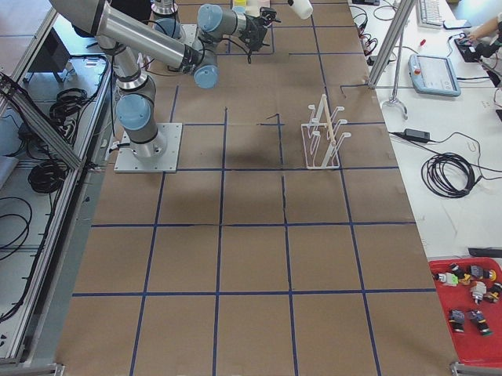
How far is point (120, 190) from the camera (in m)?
1.132
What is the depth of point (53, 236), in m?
1.731
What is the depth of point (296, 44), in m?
1.574
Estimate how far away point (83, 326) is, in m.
0.900
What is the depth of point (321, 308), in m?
0.920
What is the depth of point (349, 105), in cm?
134.9
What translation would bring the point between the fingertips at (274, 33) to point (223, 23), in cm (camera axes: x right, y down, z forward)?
-17.3, 7.1, -19.7
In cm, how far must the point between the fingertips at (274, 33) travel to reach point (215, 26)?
29.8
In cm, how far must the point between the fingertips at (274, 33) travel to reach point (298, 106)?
35.4
